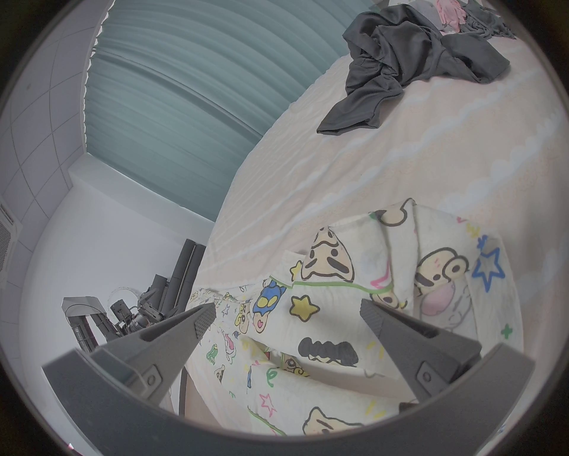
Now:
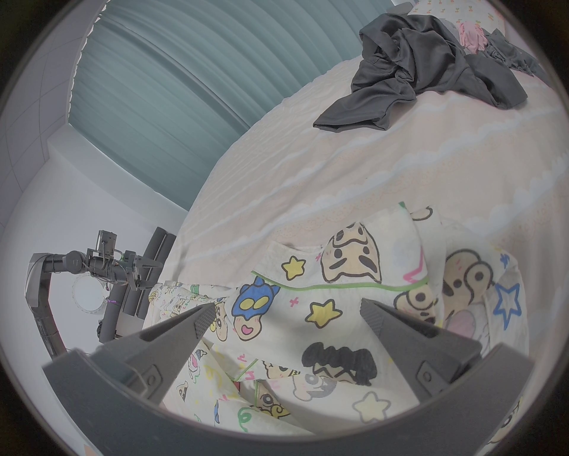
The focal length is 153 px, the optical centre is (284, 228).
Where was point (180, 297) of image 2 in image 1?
[215, 298]
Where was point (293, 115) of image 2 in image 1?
[300, 120]
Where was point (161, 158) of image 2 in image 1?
[183, 175]
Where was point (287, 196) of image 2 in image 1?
[300, 198]
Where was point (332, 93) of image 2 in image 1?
[332, 94]
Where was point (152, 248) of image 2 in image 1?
[183, 260]
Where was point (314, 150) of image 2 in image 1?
[320, 155]
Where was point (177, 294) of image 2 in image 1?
[213, 295]
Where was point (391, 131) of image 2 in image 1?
[382, 129]
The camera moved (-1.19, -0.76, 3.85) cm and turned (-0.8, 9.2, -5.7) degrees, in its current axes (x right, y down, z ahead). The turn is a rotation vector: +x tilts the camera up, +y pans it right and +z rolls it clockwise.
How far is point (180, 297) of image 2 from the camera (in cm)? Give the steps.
Same point in image 1: (215, 298)
Lens distortion: too large to triangulate
Depth by eye: about 25.0 cm
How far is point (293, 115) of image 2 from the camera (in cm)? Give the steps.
Same point in image 1: (300, 120)
Lens distortion: too large to triangulate
Depth by eye: about 43.7 cm
